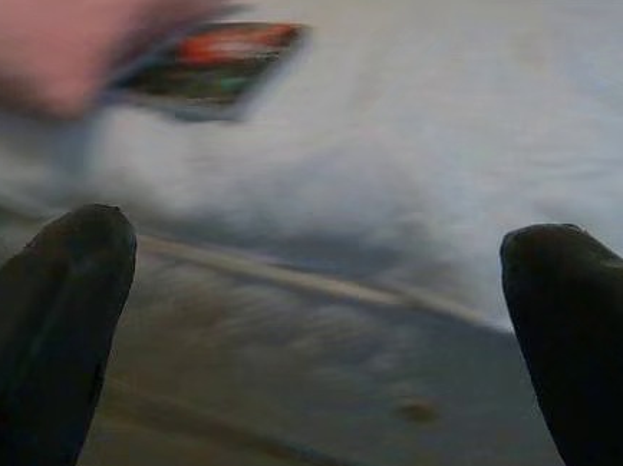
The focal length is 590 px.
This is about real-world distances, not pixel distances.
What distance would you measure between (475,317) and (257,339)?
0.184m

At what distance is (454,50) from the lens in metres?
0.625

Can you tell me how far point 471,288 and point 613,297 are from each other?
1.096 feet

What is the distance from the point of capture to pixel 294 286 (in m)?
0.461

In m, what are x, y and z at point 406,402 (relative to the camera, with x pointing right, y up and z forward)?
(0.076, -0.136, 0.487)

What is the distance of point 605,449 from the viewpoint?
0.249 feet

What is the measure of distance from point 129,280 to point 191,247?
0.392m

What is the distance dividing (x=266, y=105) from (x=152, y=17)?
0.182 metres

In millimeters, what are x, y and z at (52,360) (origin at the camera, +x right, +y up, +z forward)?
(-30, -15, 66)

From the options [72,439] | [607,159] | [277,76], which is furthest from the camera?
[277,76]

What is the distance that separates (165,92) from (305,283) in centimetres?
23.9

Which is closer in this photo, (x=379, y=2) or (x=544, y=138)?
(x=544, y=138)

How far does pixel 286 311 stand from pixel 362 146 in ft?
0.486

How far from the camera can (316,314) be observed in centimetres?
46.5

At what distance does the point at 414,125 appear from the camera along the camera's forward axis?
0.502 m

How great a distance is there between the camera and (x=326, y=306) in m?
0.459

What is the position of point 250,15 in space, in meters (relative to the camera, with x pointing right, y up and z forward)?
(-0.083, 0.295, 0.764)

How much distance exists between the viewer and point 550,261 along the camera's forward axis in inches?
3.52

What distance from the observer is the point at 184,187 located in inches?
18.93

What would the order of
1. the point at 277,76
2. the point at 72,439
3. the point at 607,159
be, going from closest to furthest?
the point at 72,439 → the point at 607,159 → the point at 277,76

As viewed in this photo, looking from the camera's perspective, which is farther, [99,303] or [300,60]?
[300,60]

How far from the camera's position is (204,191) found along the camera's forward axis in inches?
18.69

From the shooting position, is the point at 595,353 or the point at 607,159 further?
the point at 607,159
